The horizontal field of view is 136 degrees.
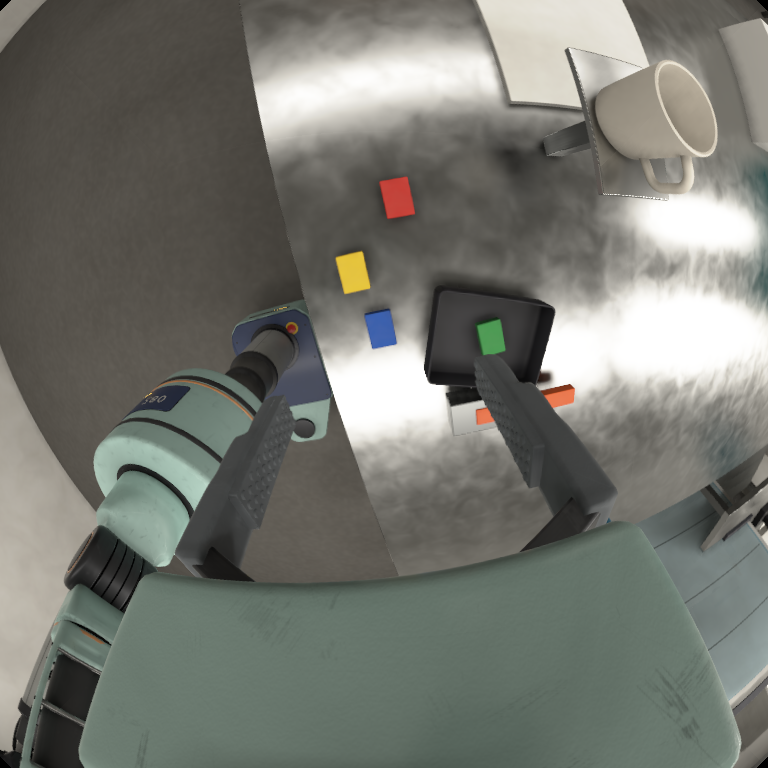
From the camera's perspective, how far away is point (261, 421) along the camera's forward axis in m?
0.116

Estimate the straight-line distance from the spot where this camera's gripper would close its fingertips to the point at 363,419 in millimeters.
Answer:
418

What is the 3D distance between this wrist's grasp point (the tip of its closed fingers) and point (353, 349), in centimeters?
36.1

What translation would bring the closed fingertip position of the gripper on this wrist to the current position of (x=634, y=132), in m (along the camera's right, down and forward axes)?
(0.220, -0.223, 0.023)

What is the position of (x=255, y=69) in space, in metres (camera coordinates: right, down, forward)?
(-0.185, -0.453, 0.279)

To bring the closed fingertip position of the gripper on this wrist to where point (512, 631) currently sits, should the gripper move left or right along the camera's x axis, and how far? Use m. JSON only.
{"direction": "right", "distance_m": 0.016}

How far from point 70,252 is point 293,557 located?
103.31 inches

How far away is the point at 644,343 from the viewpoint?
1.598 ft

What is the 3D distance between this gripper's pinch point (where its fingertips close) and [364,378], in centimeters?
37.8

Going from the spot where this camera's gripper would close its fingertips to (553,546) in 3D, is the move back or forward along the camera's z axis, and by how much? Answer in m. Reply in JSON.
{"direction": "back", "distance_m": 0.099}

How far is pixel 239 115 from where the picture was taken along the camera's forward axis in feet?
3.054

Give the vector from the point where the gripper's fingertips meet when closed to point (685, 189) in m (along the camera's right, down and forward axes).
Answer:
(0.264, -0.173, 0.019)

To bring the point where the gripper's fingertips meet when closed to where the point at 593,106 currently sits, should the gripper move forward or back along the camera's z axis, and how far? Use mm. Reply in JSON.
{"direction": "forward", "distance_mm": 49}

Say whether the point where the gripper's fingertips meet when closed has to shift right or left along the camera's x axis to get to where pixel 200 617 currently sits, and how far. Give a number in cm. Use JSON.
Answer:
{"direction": "left", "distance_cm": 2.6}

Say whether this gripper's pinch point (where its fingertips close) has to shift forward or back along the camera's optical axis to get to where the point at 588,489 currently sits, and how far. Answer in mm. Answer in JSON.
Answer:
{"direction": "back", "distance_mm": 78}

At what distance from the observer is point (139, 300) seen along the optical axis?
4.207 ft

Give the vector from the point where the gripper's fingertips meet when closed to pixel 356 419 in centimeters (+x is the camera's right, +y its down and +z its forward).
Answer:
(-4.6, 5.7, 41.3)

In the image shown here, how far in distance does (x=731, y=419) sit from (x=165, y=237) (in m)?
2.355

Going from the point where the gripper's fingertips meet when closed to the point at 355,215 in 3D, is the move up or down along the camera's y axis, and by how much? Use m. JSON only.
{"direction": "up", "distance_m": 0.233}

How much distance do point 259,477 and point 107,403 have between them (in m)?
2.288
